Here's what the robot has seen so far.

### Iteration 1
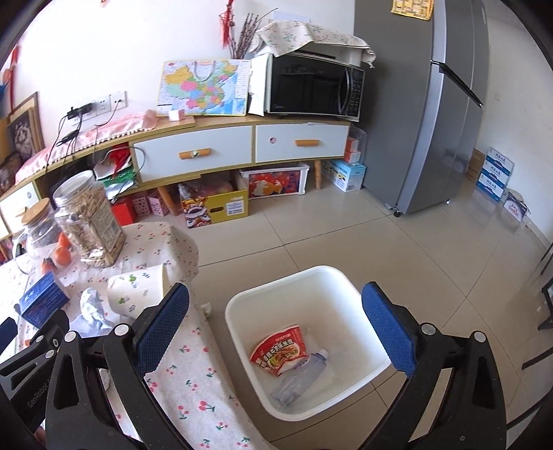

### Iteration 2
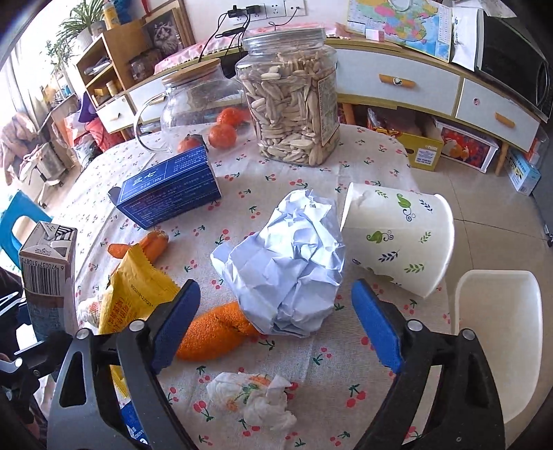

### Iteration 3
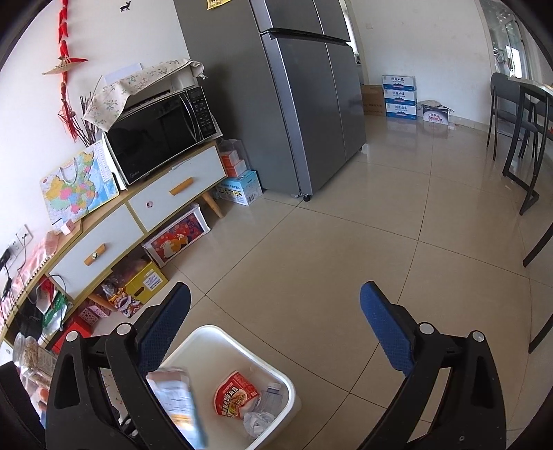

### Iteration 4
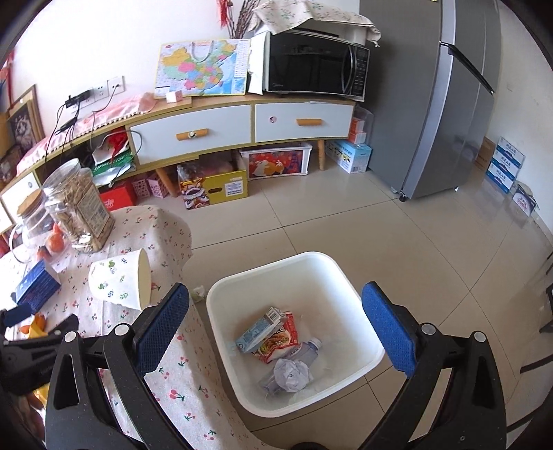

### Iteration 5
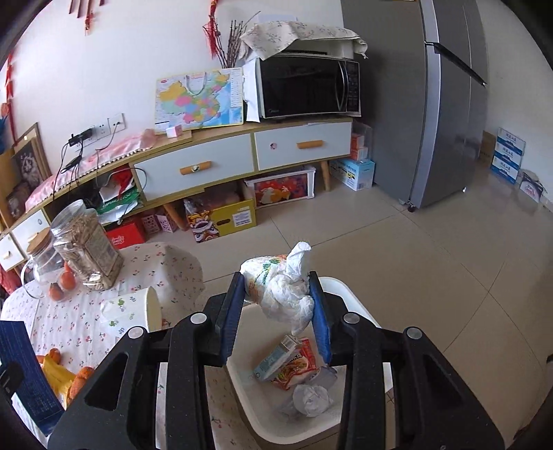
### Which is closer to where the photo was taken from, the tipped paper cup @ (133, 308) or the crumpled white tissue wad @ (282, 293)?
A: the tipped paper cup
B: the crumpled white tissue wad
B

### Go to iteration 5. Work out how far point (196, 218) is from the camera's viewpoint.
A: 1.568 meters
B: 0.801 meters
B

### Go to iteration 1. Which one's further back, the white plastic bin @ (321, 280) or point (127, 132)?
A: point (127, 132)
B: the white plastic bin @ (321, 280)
A

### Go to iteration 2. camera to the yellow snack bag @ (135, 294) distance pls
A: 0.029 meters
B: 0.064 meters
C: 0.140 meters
C

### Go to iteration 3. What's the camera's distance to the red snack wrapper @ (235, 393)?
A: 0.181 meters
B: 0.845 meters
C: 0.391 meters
C

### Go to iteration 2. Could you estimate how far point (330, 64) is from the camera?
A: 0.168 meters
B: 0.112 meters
A

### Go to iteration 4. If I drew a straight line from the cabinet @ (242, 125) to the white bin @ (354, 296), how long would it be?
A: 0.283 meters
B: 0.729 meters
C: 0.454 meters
B

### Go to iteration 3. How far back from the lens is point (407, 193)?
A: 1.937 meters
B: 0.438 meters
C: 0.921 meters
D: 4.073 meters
C

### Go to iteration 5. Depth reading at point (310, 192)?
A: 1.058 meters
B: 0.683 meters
A

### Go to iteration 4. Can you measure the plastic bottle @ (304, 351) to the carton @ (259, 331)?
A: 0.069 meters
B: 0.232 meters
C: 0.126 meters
C

